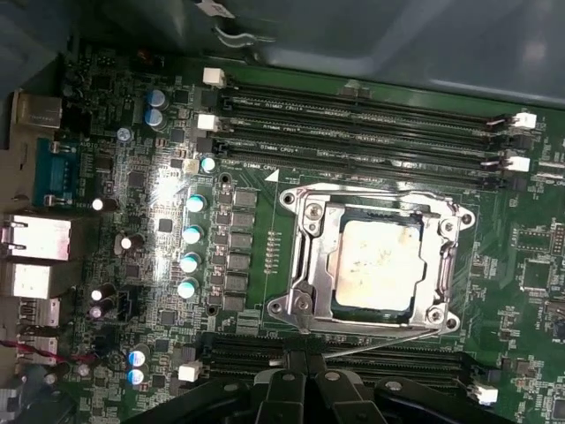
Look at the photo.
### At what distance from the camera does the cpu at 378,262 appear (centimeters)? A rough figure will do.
17 cm

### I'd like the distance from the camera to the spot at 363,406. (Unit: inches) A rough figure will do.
4 in

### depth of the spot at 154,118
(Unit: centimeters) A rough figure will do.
16 cm

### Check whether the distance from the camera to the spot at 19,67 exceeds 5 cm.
yes

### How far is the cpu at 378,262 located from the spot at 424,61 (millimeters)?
94 mm

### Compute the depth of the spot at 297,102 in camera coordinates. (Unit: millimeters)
171 mm

